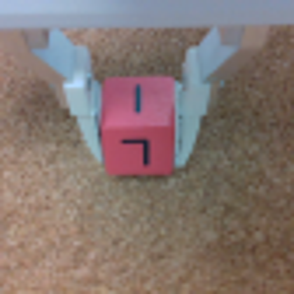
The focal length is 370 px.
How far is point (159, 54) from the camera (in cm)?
25.9
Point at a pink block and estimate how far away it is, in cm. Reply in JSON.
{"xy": [138, 124], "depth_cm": 17.3}
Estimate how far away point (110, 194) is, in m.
0.200
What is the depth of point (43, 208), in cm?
19.9
